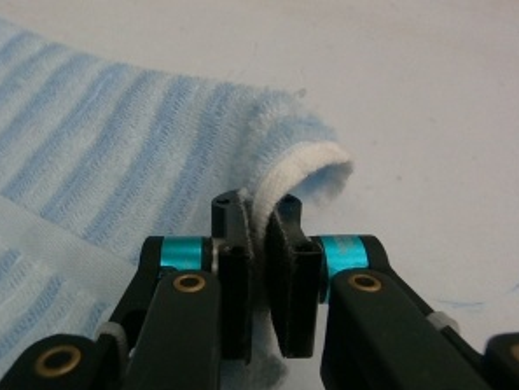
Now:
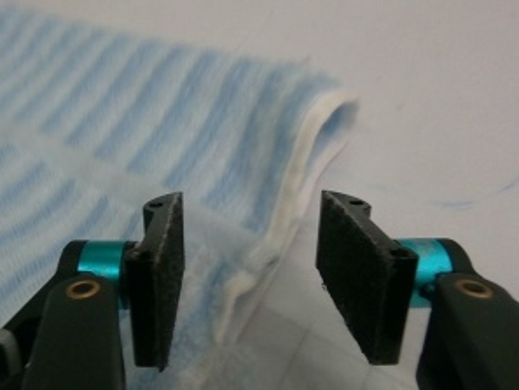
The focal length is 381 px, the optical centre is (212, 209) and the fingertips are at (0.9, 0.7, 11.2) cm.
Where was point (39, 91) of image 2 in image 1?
out of view
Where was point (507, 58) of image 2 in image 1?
[502, 132]
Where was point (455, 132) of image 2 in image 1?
[457, 213]
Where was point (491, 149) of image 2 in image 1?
[496, 238]
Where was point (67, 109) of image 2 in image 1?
[6, 145]
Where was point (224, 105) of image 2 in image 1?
[203, 150]
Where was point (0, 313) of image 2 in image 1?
out of view
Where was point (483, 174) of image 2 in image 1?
[490, 268]
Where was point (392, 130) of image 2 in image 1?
[391, 205]
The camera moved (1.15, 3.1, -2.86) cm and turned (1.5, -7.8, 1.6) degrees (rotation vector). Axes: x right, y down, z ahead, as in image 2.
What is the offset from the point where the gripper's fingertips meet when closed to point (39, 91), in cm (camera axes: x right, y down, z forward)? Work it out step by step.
In image 1: out of view, so can't triangulate
Estimated depth: about 20.2 cm
Right of the camera = (x - centre x) * depth / focal length = (39 - 212) * 20.2 / 381 = -9.2 cm
Down from the camera = (y - centre y) * depth / focal length = (91 - 209) * 20.2 / 381 = -6.3 cm
From the fingertips = (right, down, depth) - fingertips = (-9.2, -6.3, 20.2) - (0.9, 0.7, 11.2) = (-10.1, -7.0, 9.0) cm
Would closing now pinch that exact spot? no
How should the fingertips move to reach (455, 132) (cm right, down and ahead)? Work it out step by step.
In image 1: (457, 213)
Lens distortion: small
Without the rotation = (457, 213) rotated by (-1.5, 7.8, -1.6) degrees = (538, 216)
Shift in y = 216 - 132 = 84 px
Pixels from centre = 216 - 209 = 7 px
Depth = (focal length * move down - pixels from centre * move ahead) / shift = (381 * 3.1 - 7 * (-2.86)) / 84 = (1181.1 - (-20.02)) / 84 = 1201.12 / 84 = 14.3 cm
Right of the camera = (x - centre x) * depth / focal length = (455 - 212) * 14.3 / 381 = 9.1 cm
Down from the camera = (y - centre y) * depth / focal length = (132 - 209) * 14.3 / 381 = -2.9 cm
From the fingertips = (right, down, depth) - fingertips = (9.1, -2.9, 14.3) - (0.9, 0.7, 11.2) = (8.2, -3.6, 3.1) cm
Would closing now pinch that exact spot? no
